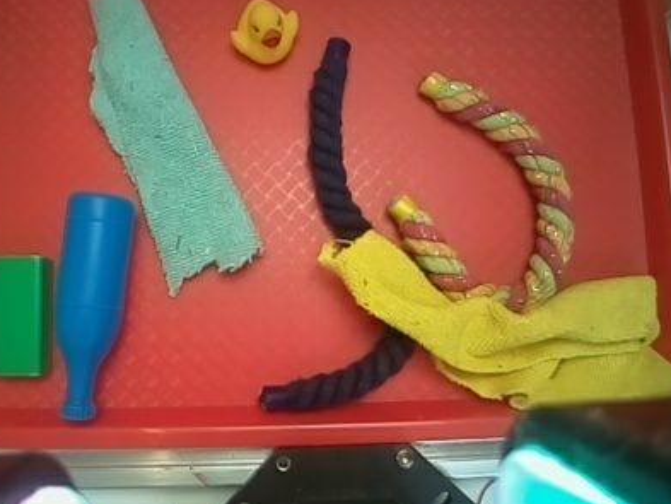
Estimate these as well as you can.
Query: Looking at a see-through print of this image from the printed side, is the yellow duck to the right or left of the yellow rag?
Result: left
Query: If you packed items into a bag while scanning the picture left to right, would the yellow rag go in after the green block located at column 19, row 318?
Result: yes
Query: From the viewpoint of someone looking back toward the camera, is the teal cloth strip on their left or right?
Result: right
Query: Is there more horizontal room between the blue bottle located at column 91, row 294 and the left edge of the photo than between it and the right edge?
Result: no
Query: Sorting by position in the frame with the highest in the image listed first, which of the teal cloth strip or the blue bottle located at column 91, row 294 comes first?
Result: the teal cloth strip
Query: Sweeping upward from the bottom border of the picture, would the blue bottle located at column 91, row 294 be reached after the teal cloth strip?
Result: no
